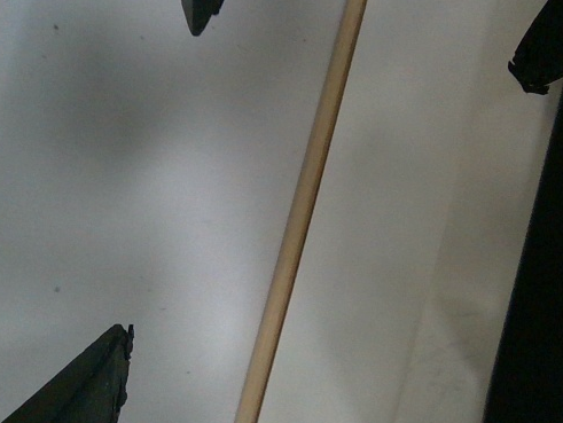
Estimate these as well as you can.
Work out how far the table at pixel (x=100, y=173) is from the camera's viewpoint. 19.5 cm
How far from the spot at pixel (x=17, y=64) is the spot at pixel (x=311, y=26)? 15.2 cm
please estimate depth for the spot at pixel (x=311, y=26) 25.6 cm
the spot at pixel (x=143, y=102) further than 11 cm from cam
Reply YES or NO. YES
The spot at pixel (x=229, y=245) is further than the spot at pixel (x=47, y=345) by how much? 5.1 cm
